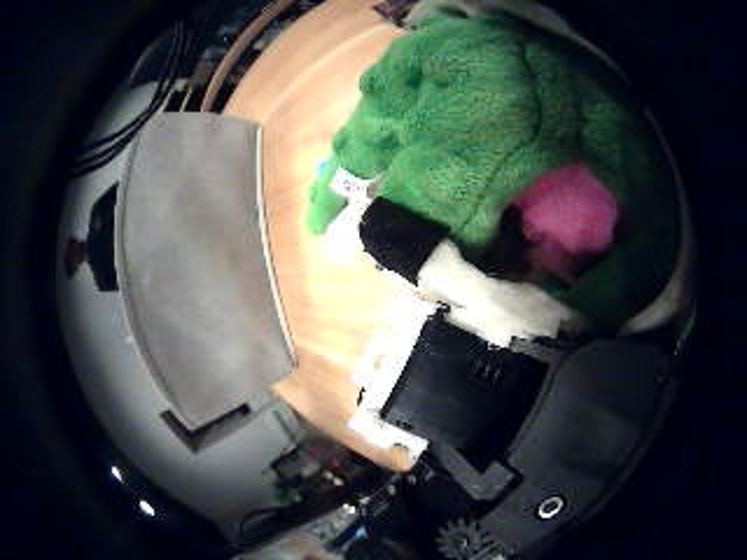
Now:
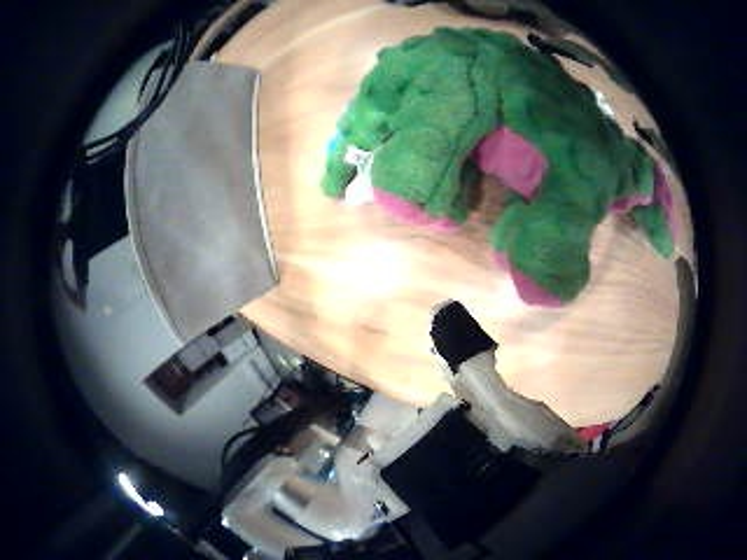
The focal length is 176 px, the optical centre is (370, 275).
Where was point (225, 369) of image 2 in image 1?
[246, 417]
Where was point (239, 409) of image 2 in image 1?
[259, 459]
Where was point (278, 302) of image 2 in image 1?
[297, 381]
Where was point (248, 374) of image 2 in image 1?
[271, 424]
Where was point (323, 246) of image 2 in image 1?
[347, 342]
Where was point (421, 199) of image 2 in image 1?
moved
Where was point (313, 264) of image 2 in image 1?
[337, 359]
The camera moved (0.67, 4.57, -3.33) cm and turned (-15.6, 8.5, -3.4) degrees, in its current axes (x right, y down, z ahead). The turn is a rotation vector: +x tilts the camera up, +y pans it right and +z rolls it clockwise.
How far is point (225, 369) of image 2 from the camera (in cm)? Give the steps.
In image 1: (246, 417)
Lens distortion: too large to triangulate
Depth by eye ≈ 225.7 cm
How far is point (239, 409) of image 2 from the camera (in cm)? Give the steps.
In image 1: (259, 459)
Lens distortion: too large to triangulate
Depth by eye ≈ 236.7 cm
